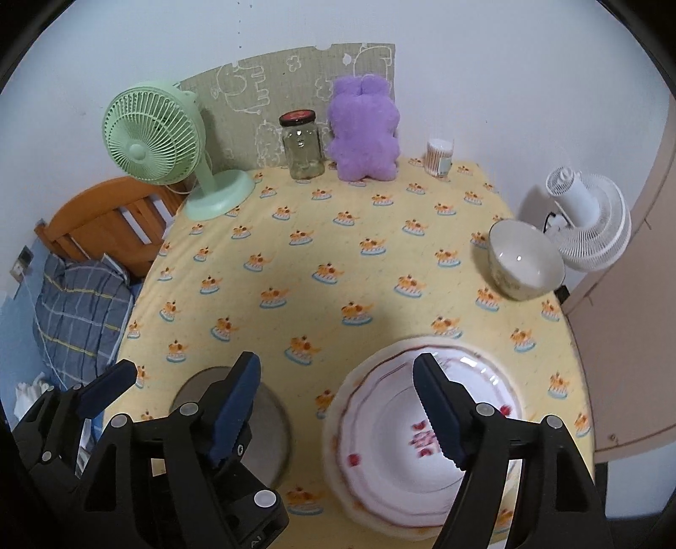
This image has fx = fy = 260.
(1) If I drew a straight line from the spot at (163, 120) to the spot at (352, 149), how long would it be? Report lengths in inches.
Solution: 13.1
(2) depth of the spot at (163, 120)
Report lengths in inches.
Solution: 10.1
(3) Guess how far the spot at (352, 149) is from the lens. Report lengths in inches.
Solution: 17.0
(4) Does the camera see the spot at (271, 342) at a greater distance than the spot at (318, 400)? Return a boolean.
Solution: true
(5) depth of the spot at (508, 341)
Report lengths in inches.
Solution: 11.0
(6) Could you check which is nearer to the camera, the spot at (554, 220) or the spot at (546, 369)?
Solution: spot at (546, 369)
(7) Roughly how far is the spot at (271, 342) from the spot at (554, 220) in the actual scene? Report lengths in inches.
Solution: 27.5
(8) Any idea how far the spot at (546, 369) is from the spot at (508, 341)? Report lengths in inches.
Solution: 2.8
